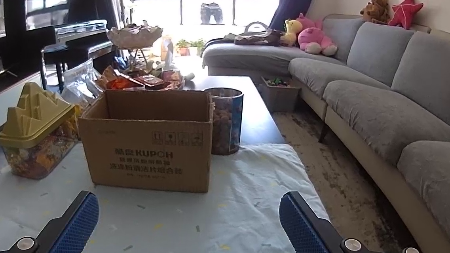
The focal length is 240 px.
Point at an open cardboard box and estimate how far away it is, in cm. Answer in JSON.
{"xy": [148, 143], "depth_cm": 39.8}
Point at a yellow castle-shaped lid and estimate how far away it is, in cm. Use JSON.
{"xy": [37, 127], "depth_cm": 44.9}
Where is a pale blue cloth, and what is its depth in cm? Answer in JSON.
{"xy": [186, 246], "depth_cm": 33.0}
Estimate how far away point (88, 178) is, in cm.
47.1
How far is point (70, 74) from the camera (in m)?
0.68
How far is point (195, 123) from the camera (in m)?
0.38
